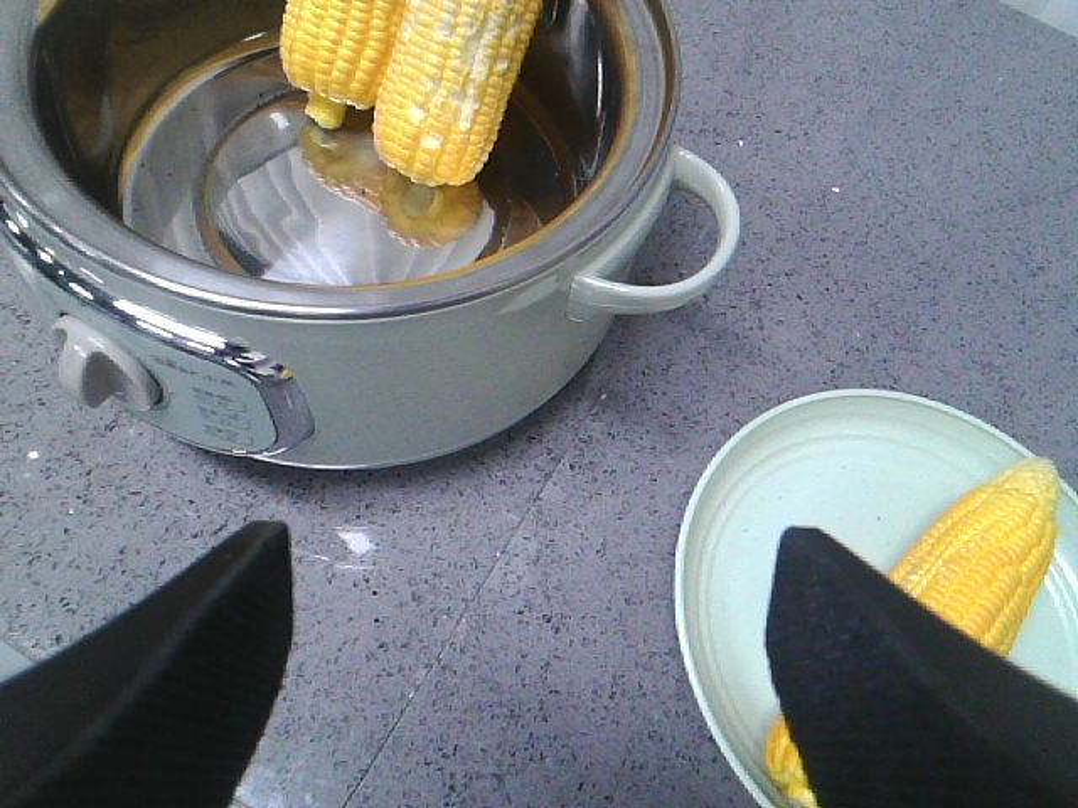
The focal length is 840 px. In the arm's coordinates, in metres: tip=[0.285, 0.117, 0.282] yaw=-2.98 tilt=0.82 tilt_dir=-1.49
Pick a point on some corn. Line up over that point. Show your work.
Corn: at (458, 54)
Spot straight below the gripper: (476, 708)
Error right in the picture ≈ -0.020 m
Error up in the picture ≈ 0.216 m
Picture right, in the arm's axes = (cos(yaw), sin(yaw)) = (cos(-2.98), sin(-2.98)) = (-0.987, -0.161)
Picture up, in the arm's axes = (-sin(yaw), cos(yaw)) = (0.161, -0.987)
Move = error right × picture right + error up × picture up = -0.020 × (-0.987, -0.161) + 0.216 × (0.161, -0.987) = (0.055, -0.210) m
Goal = tip + move = (0.285, 0.117) + (0.055, -0.210) = (0.340, -0.093) m
Length of the move = √(0.055² + (-0.210)²) = 0.217 m
Lined up to begin with (within 0.02 m)? 0.217 ≥ 0.02, so no
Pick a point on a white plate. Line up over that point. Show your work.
White plate: at (859, 463)
Spot straight below the gripper: (476, 708)
Error right in the picture ≈ 0.167 m
Error up in the picture ≈ 0.104 m
Picture right, in the arm's axes = (cos(yaw), sin(yaw)) = (cos(-2.98), sin(-2.98)) = (-0.987, -0.161)
Picture up, in the arm's axes = (-sin(yaw), cos(yaw)) = (0.161, -0.987)
Move = error right × picture right + error up × picture up = 0.167 × (-0.987, -0.161) + 0.104 × (0.161, -0.987) = (-0.148, -0.130) m
Goal = tip + move = (0.285, 0.117) + (-0.148, -0.130) = (0.137, -0.013) m
Length of the move = √((-0.148)² + (-0.130)²) = 0.197 m
Lined up to begin with (within 0.02 m)? 0.197 ≥ 0.02, so no
